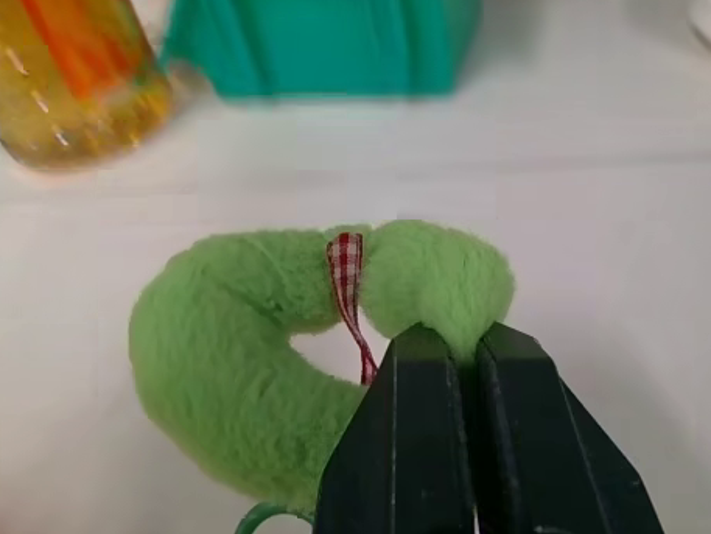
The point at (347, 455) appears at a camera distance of 7 centimeters.
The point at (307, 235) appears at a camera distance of 11 centimeters.
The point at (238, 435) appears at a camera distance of 9 centimeters.
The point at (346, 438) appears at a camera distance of 7 centimeters.
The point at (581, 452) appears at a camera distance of 6 centimeters.
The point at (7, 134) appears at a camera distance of 34 centimeters.
